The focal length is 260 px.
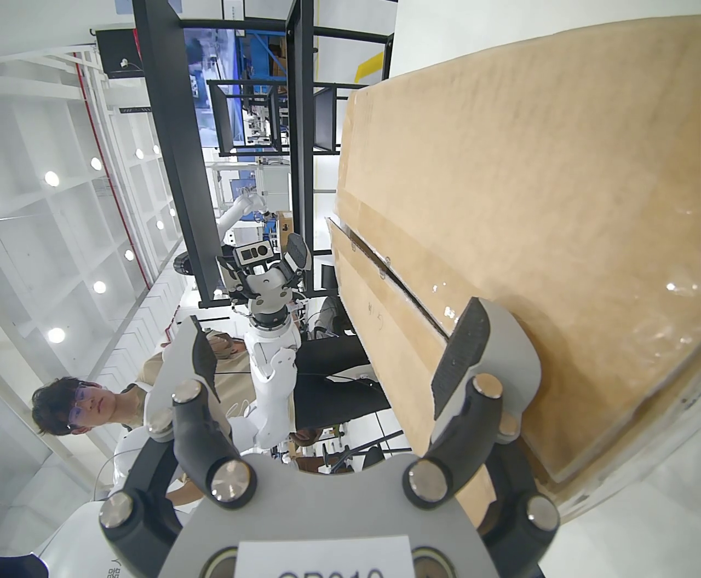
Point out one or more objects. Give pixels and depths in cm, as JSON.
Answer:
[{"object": "box", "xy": [519, 192], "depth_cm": 8.1}]

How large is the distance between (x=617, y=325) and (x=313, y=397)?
939mm

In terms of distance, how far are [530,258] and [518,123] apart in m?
0.04

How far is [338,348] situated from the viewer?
0.97 m

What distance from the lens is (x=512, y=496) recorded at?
61 millimetres

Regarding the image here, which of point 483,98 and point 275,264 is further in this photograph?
point 275,264

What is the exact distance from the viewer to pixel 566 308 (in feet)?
0.23

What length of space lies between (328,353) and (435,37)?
87.5cm

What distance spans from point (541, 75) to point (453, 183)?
1.81 inches

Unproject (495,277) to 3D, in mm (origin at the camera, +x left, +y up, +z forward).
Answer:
(-54, 1, 95)

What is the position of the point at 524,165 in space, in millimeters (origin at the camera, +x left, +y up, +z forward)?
(-55, 35, 79)

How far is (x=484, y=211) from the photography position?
0.10 metres

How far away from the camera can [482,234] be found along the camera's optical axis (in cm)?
9.8

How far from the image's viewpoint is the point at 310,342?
982 mm

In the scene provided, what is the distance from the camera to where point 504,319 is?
0.08 meters

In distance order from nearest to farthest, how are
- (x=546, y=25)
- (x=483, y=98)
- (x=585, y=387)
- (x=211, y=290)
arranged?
(x=585, y=387), (x=483, y=98), (x=546, y=25), (x=211, y=290)

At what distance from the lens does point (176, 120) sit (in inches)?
25.81

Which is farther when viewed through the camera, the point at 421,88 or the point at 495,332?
the point at 421,88
